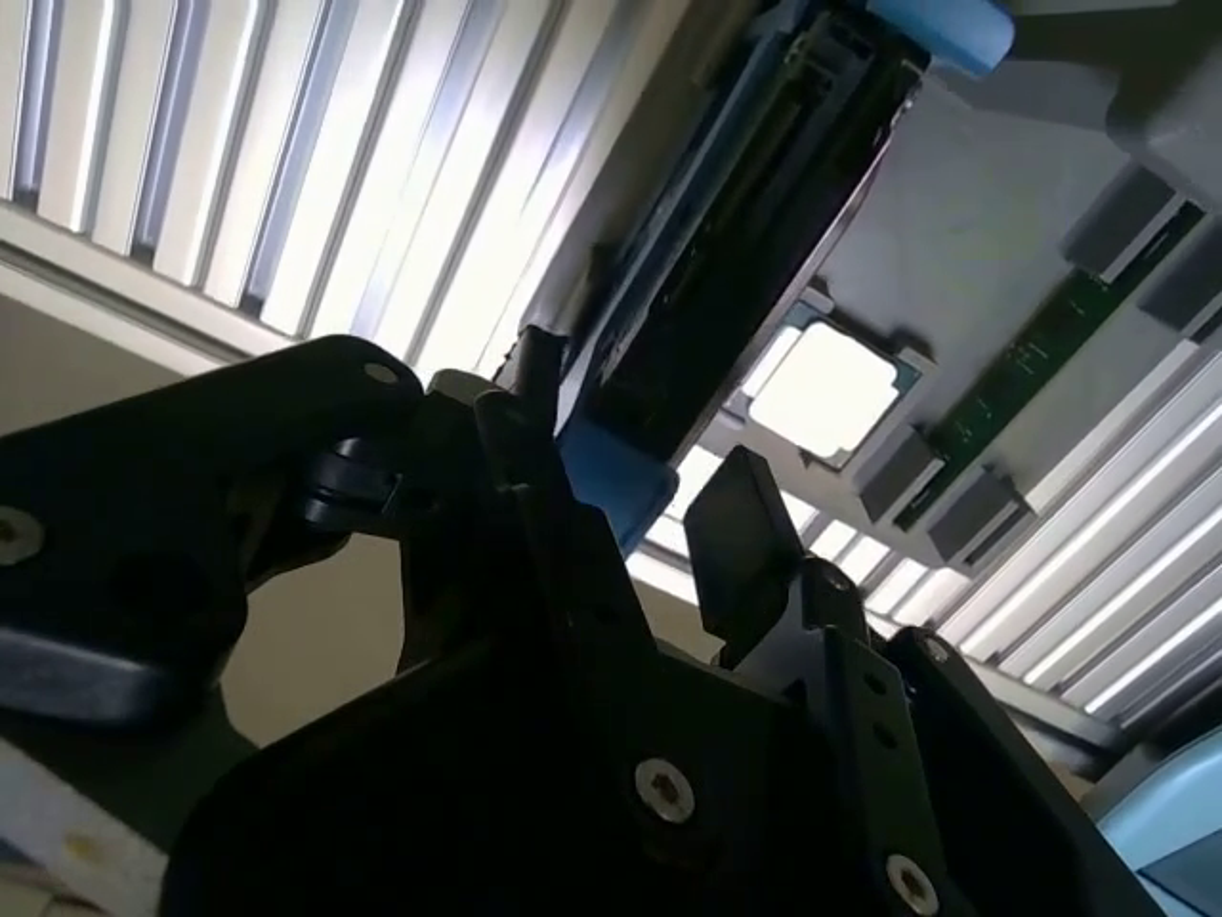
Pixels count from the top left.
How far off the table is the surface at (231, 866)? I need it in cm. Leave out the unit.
22.9
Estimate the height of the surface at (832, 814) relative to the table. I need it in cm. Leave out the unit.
21.1
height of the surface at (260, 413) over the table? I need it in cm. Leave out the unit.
17.9
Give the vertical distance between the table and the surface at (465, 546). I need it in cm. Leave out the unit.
17.7
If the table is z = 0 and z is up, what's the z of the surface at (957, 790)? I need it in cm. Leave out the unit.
19.6
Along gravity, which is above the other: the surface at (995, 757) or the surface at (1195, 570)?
surface at (995, 757)
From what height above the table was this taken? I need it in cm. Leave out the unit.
25.6
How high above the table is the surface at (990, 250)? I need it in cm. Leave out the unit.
0.0
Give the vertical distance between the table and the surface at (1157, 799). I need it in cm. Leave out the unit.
4.1
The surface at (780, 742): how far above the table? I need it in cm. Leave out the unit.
20.1
